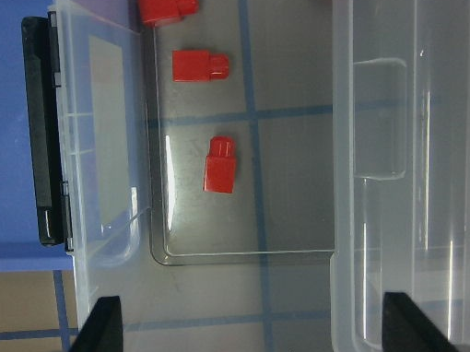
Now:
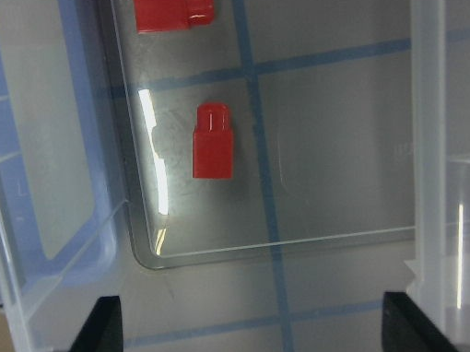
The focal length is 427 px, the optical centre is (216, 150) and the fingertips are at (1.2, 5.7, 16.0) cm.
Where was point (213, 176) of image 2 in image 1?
[219, 191]
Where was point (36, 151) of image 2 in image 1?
[102, 152]
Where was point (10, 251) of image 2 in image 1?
[83, 212]
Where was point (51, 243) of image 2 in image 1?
[104, 216]
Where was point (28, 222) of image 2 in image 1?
[93, 197]
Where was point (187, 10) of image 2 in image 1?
[210, 68]
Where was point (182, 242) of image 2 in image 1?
[189, 245]
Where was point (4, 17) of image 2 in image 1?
[94, 64]
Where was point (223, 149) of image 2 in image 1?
[228, 171]
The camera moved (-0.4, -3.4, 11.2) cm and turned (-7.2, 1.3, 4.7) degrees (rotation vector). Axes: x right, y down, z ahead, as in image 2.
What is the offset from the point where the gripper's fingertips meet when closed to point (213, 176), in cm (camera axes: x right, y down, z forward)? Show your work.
Same point in image 1: (219, 191)
Lens distortion: small
With the camera's turn undone = (219, 191) rotated by (7.2, -1.3, -4.7) degrees = (210, 137)
Parallax in y = 137 - 176 = -39 px
Pixels from centre = 137 - 150 = -13 px
Depth = (focal length × move down - pixels from centre × move ahead) / parallax = (427 × (-3.4) - (-13) × 11.2) / (-39) = (-1451.8 - (-145.6)) / (-39) = -1306.2 / (-39) = 33.5 cm
Right of the camera = (x - centre x) × depth / focal length = (213 - 216) × 33.5 / 427 = -0.2 cm
Down from the camera = (y - centre y) × depth / focal length = (176 - 150) × 33.5 / 427 = 2.0 cm
From the fingertips = (right, down, depth) - fingertips = (-0.2, 2.0, 33.5) - (1.2, 5.7, 16.0) = (-1.4, -3.7, 17.5) cm
Between the fingers? no
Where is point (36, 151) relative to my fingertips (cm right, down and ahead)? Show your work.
Same point in image 1: (102, 152)
Lens distortion: small
With the camera's turn undone = (102, 152) rotated by (7.2, -1.3, -4.7) degrees = (89, 108)
Parallax in x = 89 - 36 = 53 px
Pixels from centre = 89 - 216 = -127 px
Depth = (focal length × move right - pixels from centre × move ahead) / parallax = (427 × (-0.4) - (-127) × 11.2) / 53 = (-170.8 - (-1422.4)) / 53 = 1251.6 / 53 = 23.6 cm
Right of the camera = (x - centre x) × depth / focal length = (36 - 216) × 23.6 / 427 = -9.9 cm
Down from the camera = (y - centre y) × depth / focal length = (151 - 150) × 23.6 / 427 = 0.1 cm
From the fingertips = (right, down, depth) - fingertips = (-9.9, 0.1, 23.6) - (1.2, 5.7, 16.0) = (-11.1, -5.6, 7.6) cm
Between the fingers? no
